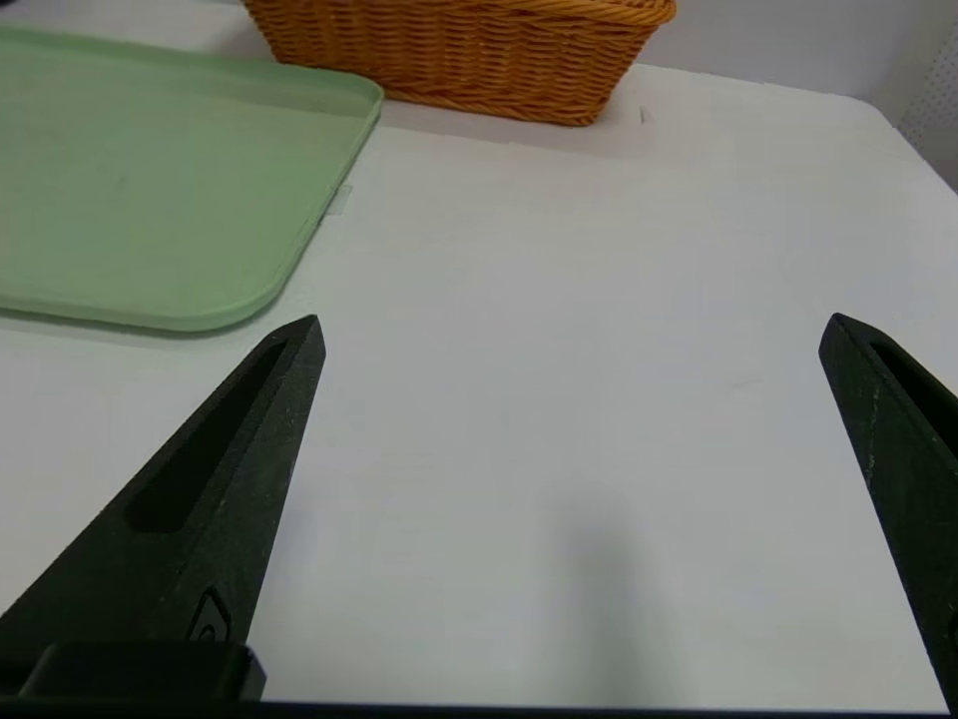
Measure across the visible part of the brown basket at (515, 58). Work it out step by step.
Actual size ≈ 23.4 cm
Edges: (283, 62), (632, 62)
Size in the image = 632 − 283 = 349 px
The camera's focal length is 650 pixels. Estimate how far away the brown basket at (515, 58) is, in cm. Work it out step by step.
Distance = focal length × actual size / size in the image = 650 × 23.4 / 349 = 43.6 cm
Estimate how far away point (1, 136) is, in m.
0.348
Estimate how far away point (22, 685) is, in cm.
6.3
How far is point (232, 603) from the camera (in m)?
0.085
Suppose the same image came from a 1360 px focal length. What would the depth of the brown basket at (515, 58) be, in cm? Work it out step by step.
Distance = focal length × actual size / size in the image = 1360 × 23.4 / 349 = 91.2 cm
